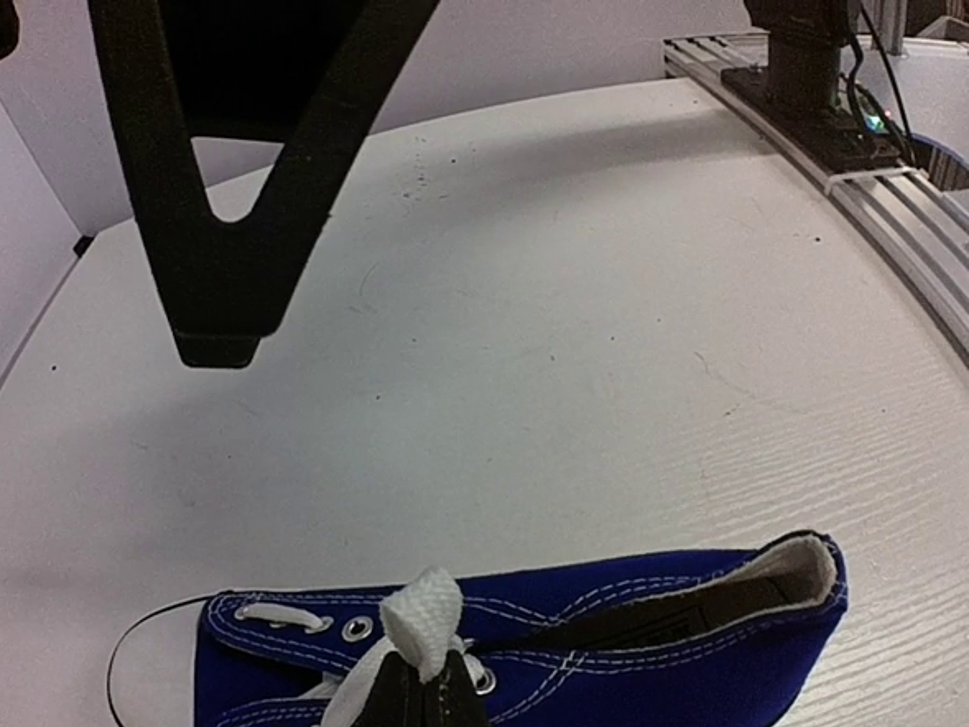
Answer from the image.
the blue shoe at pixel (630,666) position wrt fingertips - Right 2.2 in, down 1.6 in, forward 1.0 in
